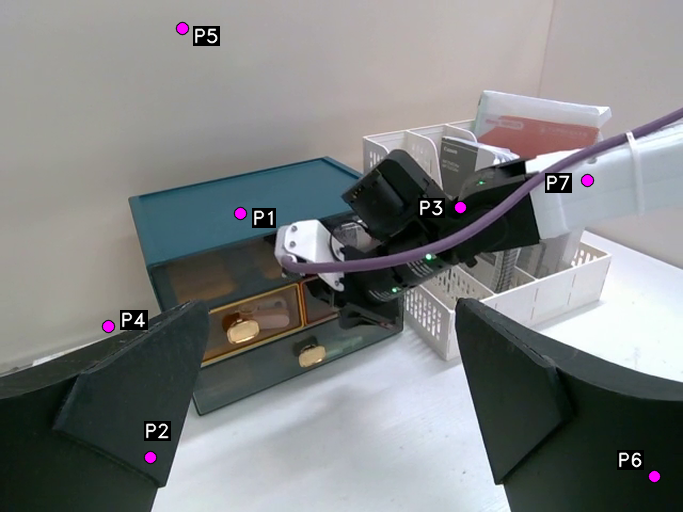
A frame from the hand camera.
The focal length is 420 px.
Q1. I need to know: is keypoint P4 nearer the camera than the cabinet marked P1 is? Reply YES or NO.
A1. NO

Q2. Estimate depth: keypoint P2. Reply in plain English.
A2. It's roughly 10.8cm from the lens.

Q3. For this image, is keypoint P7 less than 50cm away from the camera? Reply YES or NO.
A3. YES

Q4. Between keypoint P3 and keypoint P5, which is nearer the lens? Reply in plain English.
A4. Keypoint P3, I think.

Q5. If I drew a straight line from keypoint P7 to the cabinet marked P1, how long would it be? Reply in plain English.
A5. Estimated: 38.2cm.

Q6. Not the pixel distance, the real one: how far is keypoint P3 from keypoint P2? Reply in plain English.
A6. Approximately 30.8cm.

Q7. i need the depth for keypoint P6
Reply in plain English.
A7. I'd estimate 5.8cm.

